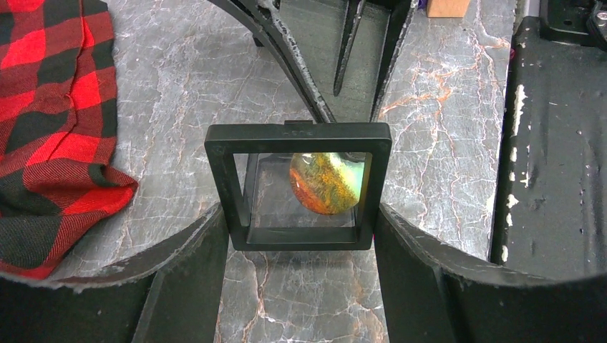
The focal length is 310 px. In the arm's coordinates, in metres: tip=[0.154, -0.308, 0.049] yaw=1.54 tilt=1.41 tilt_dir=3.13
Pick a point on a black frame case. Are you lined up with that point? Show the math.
Black frame case: pixel (300, 136)
Going straight down, the gripper lands at: (313, 237)
Gap right in the picture: about 0.005 m (measured parallel to the ground, though from here the point appears left of the landing spot)
Gap up in the picture: about 0.008 m
Picture right, in the arm's axes = (cos(yaw), sin(yaw)) = (cos(1.54), sin(1.54)) = (0.031, 1.000)
Picture up, in the arm's axes = (-sin(yaw), cos(yaw)) = (-1.000, 0.031)
Move = gap right * picture right + gap up * picture up = 0.005 * (0.031, 1.000) + 0.008 * (-1.000, 0.031) = (-0.008, 0.005) m
Target = tip + move = (0.154, -0.308) + (-0.008, 0.005) = (0.146, -0.303) m
Distance to move = sqrt((-0.008)^2 + 0.005^2) = 0.009 m
Lined up (within 0.02 m)? 0.009 < 0.02, so yes
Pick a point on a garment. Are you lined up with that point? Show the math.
Garment: pixel (64, 189)
Going straight down, the gripper lands at: (313, 237)
Gap right in the picture: about -0.153 m
Gap up in the picture: about 0.028 m
Picture right, in the arm's axes = (cos(yaw), sin(yaw)) = (cos(1.54), sin(1.54)) = (0.031, 1.000)
Picture up, in the arm's axes = (-sin(yaw), cos(yaw)) = (-1.000, 0.031)
Move = gap right * picture right + gap up * picture up = -0.153 * (0.031, 1.000) + 0.028 * (-1.000, 0.031) = (-0.033, -0.152) m
Target = tip + move = (0.154, -0.308) + (-0.033, -0.152) = (0.121, -0.460) m
Distance to move = sqrt((-0.033)^2 + (-0.152)^2) = 0.156 m
Lined up (within 0.02 m)? 0.156 >= 0.02, so no
